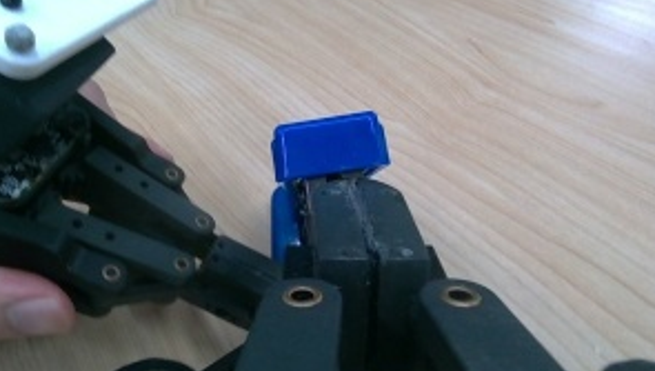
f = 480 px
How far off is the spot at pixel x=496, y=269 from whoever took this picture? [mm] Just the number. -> 204
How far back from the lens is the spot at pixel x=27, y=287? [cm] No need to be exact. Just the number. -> 13
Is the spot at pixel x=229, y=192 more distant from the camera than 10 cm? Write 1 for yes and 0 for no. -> 1
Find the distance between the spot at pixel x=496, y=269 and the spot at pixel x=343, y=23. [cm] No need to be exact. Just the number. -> 23
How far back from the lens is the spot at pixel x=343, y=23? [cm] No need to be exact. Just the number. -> 36
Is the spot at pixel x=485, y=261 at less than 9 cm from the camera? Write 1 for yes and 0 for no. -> 0
